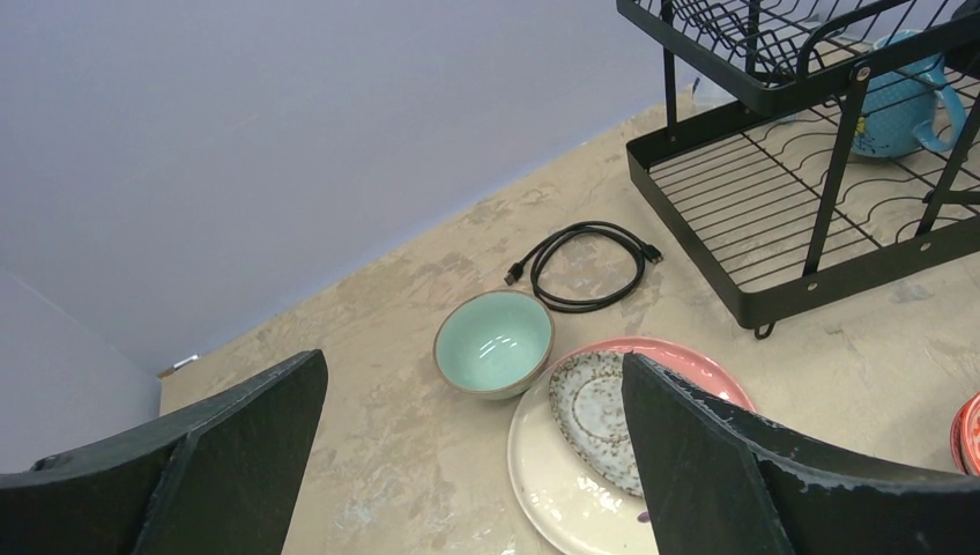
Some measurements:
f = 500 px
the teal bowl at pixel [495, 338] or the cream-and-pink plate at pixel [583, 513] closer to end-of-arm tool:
cream-and-pink plate
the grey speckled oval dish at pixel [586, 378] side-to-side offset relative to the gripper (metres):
0.092 right
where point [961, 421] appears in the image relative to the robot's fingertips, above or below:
below
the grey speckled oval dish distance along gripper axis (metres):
0.163
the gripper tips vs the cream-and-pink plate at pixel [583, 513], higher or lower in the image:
higher
